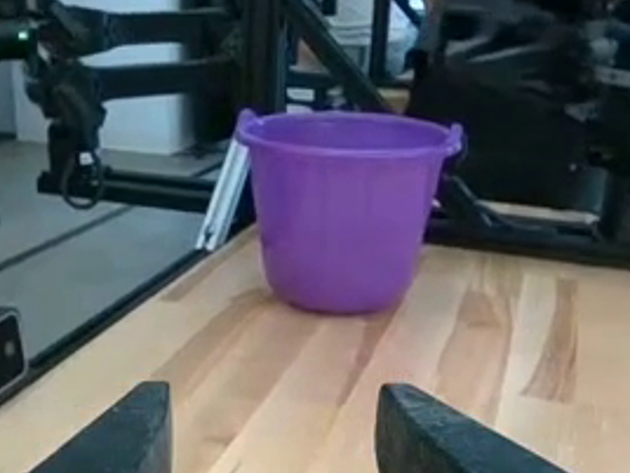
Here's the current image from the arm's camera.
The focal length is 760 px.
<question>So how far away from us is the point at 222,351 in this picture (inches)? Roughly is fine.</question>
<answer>about 20 inches</answer>
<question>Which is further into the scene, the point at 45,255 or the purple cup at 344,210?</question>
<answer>the point at 45,255</answer>
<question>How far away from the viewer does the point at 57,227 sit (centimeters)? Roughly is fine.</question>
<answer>about 387 centimeters</answer>
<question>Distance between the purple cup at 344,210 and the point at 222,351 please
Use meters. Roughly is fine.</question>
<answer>about 0.13 meters</answer>
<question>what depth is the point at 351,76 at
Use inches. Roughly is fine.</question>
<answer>about 31 inches</answer>
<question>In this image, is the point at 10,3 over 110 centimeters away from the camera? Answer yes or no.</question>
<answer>no</answer>
